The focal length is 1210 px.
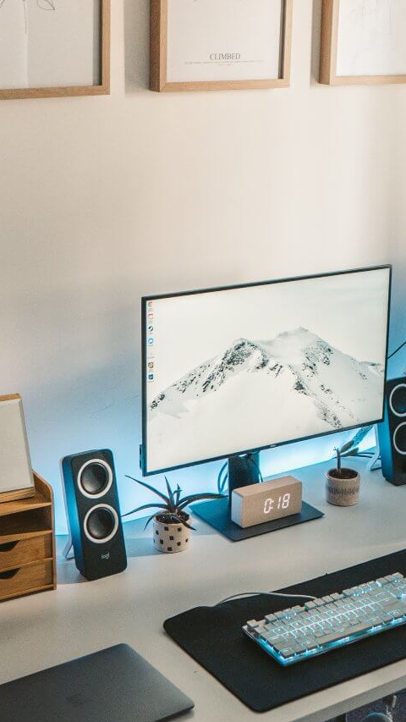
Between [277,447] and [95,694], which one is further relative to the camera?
[277,447]

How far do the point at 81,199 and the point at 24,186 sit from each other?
121mm

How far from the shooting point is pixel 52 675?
6.04 ft

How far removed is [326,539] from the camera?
230cm

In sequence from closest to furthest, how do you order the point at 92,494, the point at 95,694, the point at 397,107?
1. the point at 95,694
2. the point at 92,494
3. the point at 397,107

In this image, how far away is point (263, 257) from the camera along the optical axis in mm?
2544

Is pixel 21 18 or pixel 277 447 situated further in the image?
pixel 277 447

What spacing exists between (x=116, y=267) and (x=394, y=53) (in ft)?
2.62

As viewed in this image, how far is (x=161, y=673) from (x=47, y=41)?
3.59 feet

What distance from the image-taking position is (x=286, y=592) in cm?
210

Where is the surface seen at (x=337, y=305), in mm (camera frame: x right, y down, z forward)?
(274, -114, 2448)

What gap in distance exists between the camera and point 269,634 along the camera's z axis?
6.35ft

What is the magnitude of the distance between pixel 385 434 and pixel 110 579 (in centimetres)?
71

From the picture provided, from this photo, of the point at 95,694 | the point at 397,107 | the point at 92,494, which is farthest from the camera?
the point at 397,107

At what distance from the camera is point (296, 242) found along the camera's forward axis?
8.48 feet

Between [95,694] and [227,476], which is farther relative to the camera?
[227,476]

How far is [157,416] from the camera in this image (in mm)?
2251

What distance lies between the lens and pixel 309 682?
1.84 meters

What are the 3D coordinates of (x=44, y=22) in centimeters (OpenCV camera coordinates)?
(-28, -59, 211)

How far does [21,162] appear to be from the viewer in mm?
2169

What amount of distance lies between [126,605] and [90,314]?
0.58m

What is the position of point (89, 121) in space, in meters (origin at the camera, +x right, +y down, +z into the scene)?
(-0.21, -0.44, 2.22)

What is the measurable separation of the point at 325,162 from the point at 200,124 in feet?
1.13
